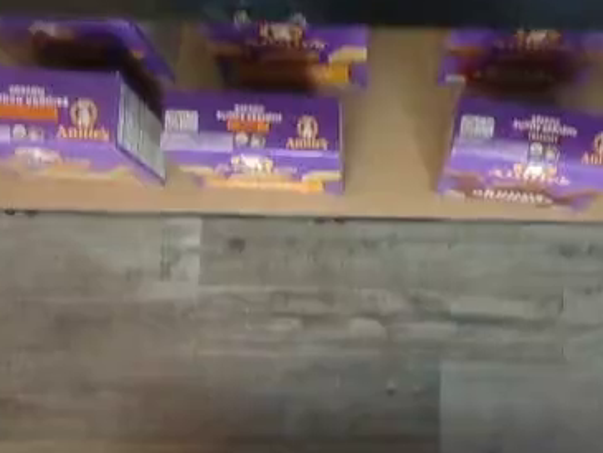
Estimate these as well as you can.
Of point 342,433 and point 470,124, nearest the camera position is point 470,124.
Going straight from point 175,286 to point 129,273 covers 49 mm.
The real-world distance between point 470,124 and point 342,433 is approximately 384 mm.
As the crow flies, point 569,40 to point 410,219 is 273 mm.
